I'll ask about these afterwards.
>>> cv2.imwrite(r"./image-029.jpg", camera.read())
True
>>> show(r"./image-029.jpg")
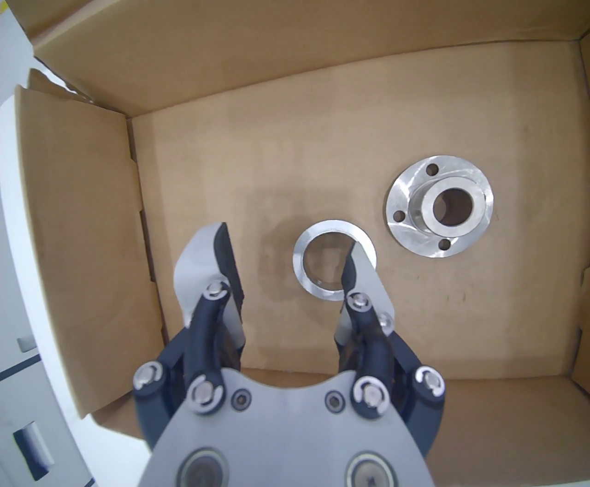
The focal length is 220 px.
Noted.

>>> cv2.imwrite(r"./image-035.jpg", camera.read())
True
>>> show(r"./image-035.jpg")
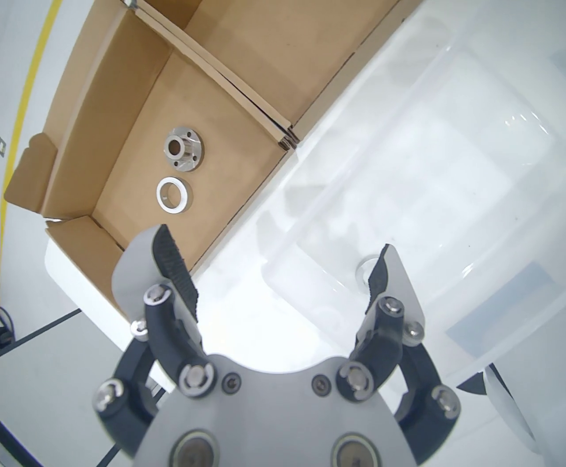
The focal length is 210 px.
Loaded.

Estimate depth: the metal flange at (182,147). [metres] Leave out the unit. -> 0.253
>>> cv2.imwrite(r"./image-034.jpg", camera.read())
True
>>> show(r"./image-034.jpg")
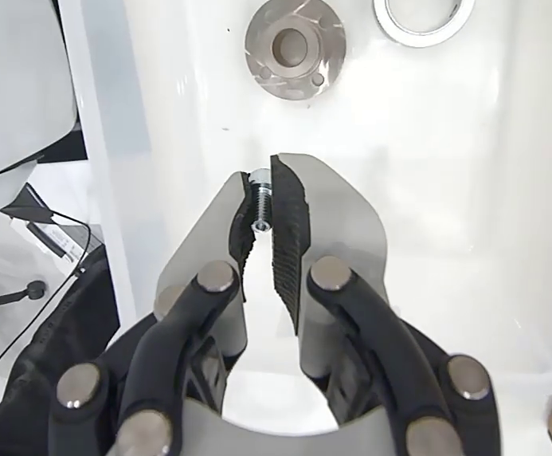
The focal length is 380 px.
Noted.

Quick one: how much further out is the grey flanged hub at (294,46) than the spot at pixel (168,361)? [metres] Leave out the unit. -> 0.112
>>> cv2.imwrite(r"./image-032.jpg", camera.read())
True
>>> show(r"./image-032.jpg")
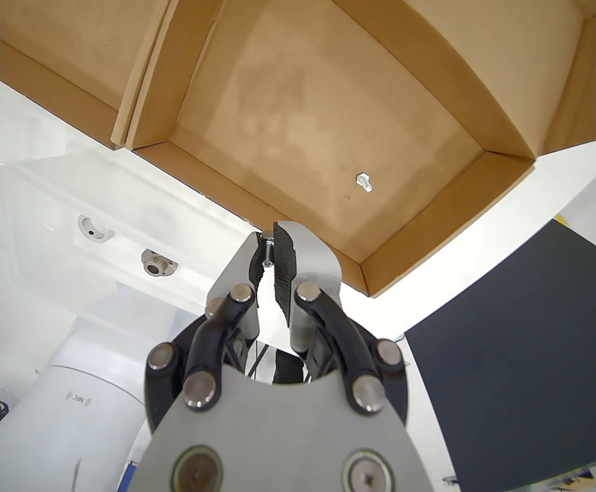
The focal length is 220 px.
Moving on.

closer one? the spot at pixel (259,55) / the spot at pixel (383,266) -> spot at pixel (259,55)
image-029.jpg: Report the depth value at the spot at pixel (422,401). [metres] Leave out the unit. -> 0.064
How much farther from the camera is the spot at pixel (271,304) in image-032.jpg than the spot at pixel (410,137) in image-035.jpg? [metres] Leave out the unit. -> 0.184
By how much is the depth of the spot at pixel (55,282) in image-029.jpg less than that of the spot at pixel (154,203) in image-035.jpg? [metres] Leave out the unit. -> 0.187
